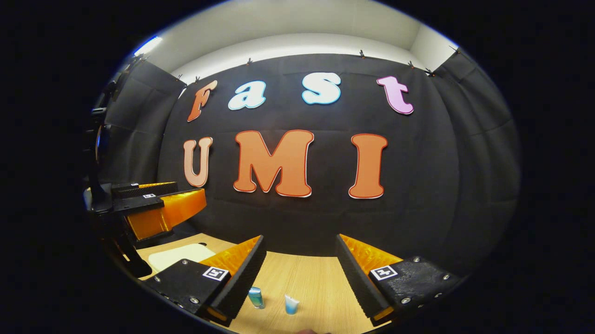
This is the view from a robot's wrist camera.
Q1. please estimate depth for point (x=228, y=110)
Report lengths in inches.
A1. 27.3 inches

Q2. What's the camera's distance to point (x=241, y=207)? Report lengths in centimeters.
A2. 66.7 centimeters

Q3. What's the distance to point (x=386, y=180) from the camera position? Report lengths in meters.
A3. 0.566 meters

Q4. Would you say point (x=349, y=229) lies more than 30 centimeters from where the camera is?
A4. yep

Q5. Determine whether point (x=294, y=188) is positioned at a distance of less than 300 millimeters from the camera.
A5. nope

